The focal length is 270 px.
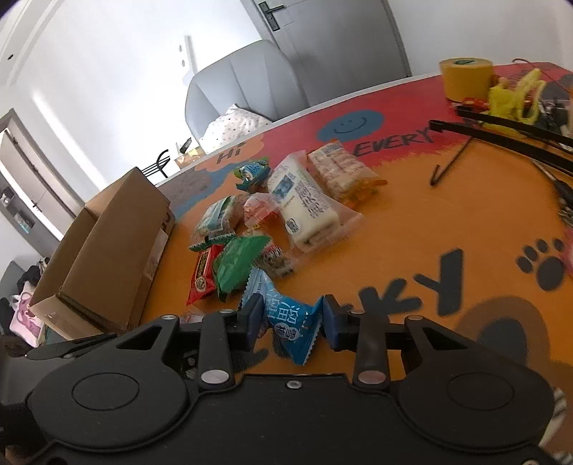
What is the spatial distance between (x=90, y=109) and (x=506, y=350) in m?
2.748

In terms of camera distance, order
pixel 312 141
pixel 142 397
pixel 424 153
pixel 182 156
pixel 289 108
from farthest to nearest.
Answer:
1. pixel 182 156
2. pixel 289 108
3. pixel 312 141
4. pixel 424 153
5. pixel 142 397

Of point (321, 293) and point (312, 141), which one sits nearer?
point (321, 293)

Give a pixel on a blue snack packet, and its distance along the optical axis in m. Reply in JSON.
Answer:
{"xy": [290, 322], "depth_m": 0.125}

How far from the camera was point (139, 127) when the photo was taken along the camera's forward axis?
1843 mm

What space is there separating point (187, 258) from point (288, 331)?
20.2 centimetres

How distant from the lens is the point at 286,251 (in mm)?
217

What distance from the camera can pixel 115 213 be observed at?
24.8cm

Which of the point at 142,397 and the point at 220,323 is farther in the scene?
the point at 220,323

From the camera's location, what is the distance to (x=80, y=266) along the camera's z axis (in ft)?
0.624

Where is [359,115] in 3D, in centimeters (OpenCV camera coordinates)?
(9.4, -17.5, 35.1)

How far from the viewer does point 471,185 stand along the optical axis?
0.609 ft

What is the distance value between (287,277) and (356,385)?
0.508 feet

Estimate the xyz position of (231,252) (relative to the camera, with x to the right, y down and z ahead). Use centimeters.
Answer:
(-4.6, 1.2, 19.3)

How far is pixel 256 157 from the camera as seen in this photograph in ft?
1.276

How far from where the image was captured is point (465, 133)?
217 millimetres

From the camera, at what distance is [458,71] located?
240 mm

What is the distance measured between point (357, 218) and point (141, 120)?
7.480 feet
